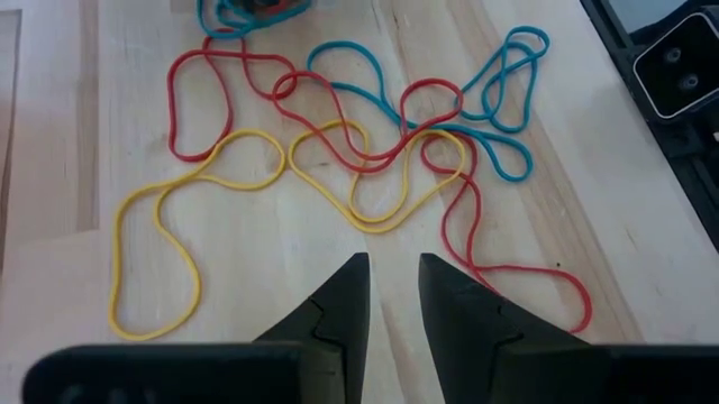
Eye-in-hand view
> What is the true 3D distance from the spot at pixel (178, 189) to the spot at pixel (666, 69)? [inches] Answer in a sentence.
The vector from the spot at pixel (178, 189) to the spot at pixel (666, 69) has a length of 10.9 in.
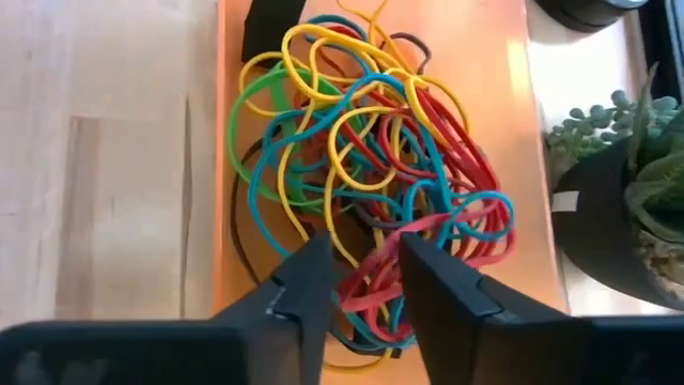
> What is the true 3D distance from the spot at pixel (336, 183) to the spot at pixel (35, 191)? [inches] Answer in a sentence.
The vector from the spot at pixel (336, 183) to the spot at pixel (35, 191) has a length of 4.6 in.
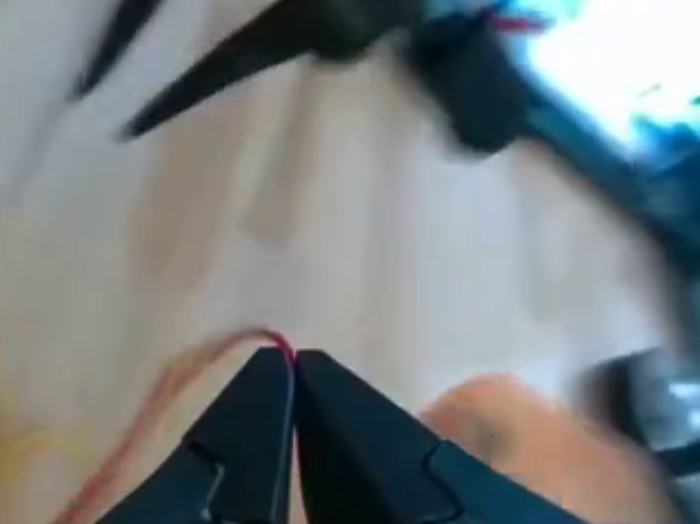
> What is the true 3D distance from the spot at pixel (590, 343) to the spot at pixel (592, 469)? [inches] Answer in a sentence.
The vector from the spot at pixel (590, 343) to the spot at pixel (592, 469) has a length of 7.7 in.
